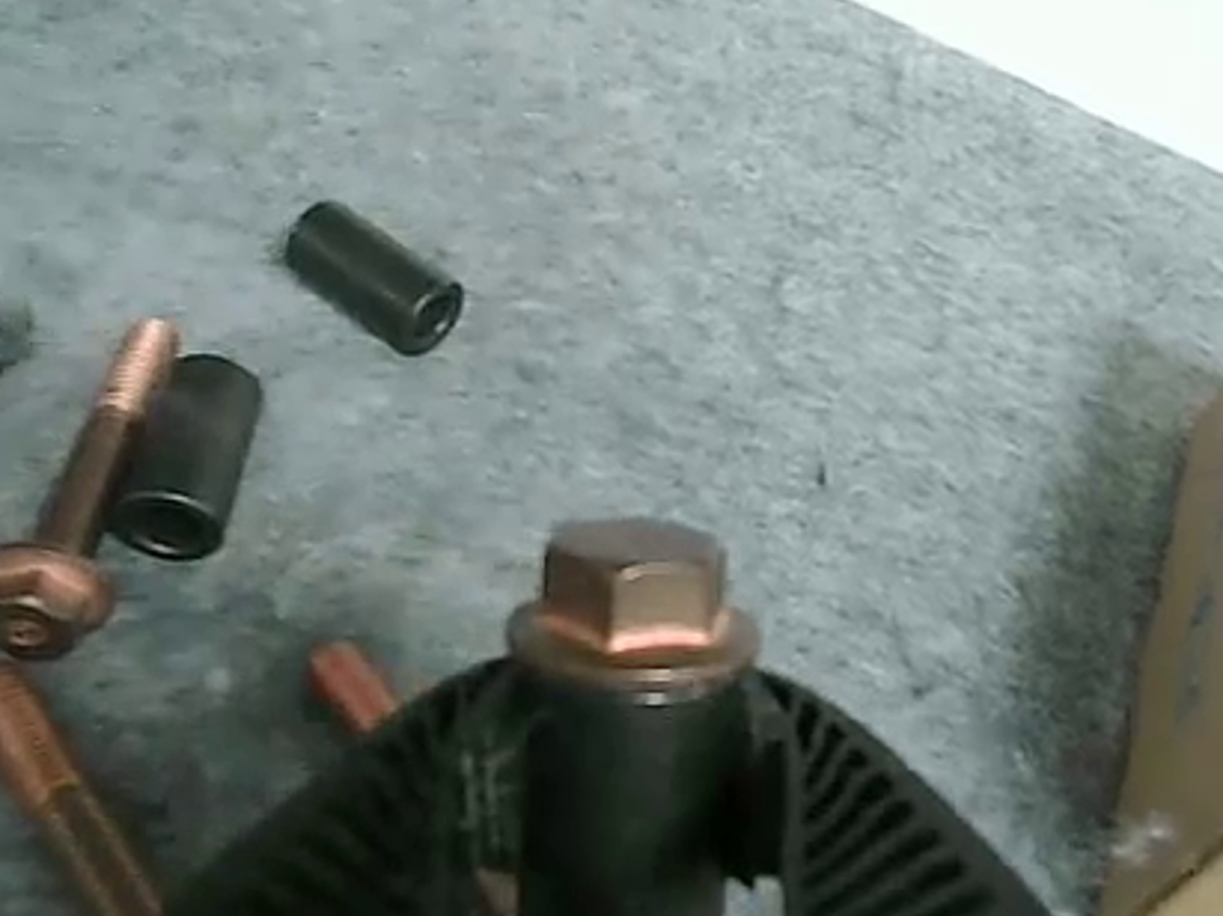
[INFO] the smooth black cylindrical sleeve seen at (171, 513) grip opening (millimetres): 18
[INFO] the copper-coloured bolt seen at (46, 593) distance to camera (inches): 7.9
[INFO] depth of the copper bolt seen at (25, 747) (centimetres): 19.2
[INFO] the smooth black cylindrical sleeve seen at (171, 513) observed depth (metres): 0.220
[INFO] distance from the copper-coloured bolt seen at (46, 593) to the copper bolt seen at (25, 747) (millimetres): 23
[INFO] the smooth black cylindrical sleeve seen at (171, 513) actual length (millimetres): 37
